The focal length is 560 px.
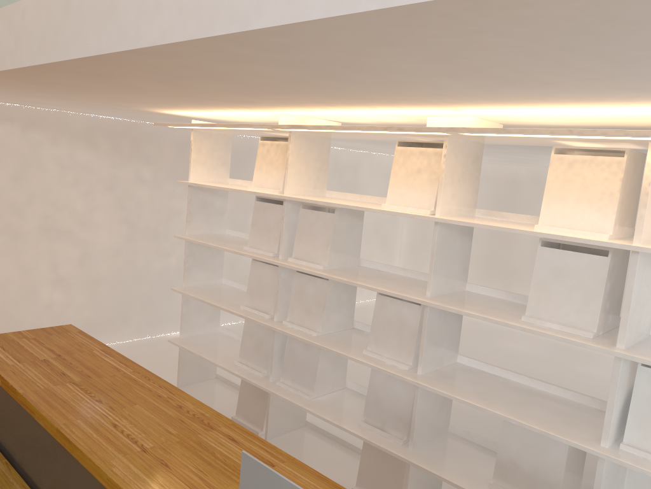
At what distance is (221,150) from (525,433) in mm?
2413

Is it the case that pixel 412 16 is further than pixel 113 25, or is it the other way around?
pixel 113 25

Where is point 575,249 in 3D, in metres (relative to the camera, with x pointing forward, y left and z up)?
(2.15, -0.95, -0.02)

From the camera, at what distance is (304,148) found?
114 inches

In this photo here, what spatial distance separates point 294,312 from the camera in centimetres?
288

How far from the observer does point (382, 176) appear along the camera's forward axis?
6.90 m

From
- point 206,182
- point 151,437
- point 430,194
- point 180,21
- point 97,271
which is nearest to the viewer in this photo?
point 180,21

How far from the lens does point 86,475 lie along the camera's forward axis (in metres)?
1.82

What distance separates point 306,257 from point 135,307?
98.9 inches

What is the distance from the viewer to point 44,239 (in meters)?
4.13

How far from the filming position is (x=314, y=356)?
282cm

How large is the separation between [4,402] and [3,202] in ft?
6.60

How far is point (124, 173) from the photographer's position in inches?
177

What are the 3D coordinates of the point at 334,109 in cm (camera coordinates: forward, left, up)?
(235, -4, 56)

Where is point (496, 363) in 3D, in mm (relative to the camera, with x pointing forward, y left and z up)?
(5037, -1531, -1065)

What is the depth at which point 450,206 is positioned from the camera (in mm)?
2291

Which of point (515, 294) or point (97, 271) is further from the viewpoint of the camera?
point (97, 271)

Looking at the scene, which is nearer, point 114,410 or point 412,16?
point 412,16

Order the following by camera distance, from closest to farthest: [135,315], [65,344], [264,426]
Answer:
[65,344], [264,426], [135,315]

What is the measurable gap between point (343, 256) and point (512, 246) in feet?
13.4

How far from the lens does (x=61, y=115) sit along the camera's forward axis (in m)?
4.09

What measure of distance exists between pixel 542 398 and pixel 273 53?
1664 mm

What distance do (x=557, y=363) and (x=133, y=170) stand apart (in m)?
4.12
